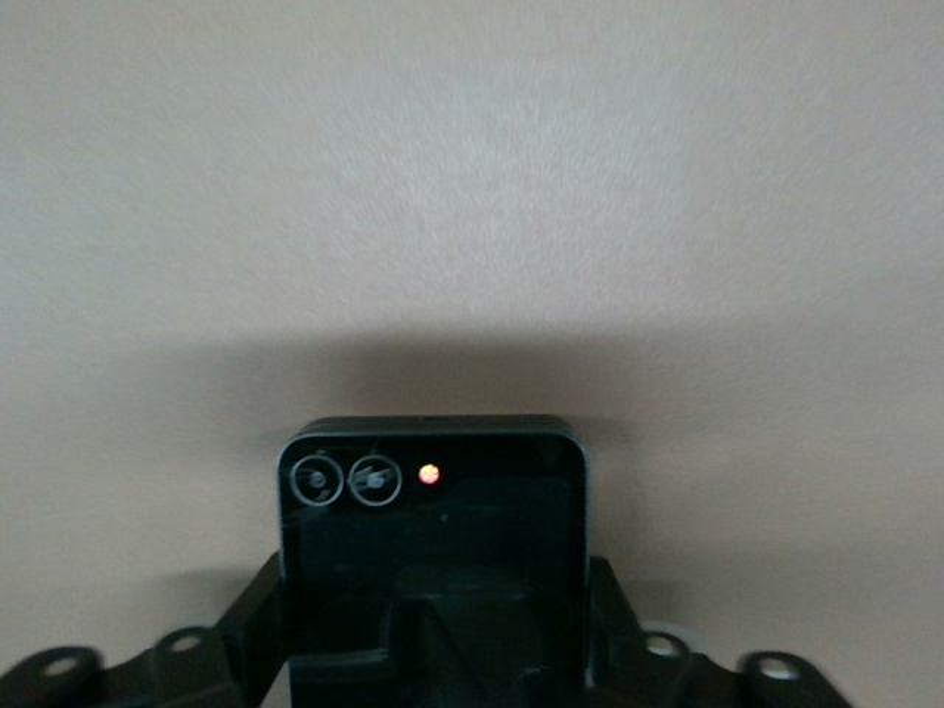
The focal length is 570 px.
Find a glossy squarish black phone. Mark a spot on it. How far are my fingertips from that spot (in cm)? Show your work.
Where the fingertips would meet: pixel (440, 576), depth ≈ 16.4 cm
Glossy squarish black phone: pixel (434, 531), depth ≈ 12.9 cm
Ahead = object depth − fingertip depth = 12.9 − 16.4 = -3.5 cm
Right of the fingertips ≈ 0.1 cm
Down from the fingertips ≈ -2.4 cm
Distance = √(ahead² + right² + down²) = √((-3.5)² + 0.1² + (-2.4)²) = 4.2 cm
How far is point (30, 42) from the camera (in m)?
0.130
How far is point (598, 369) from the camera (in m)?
0.139
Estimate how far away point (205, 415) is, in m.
0.141
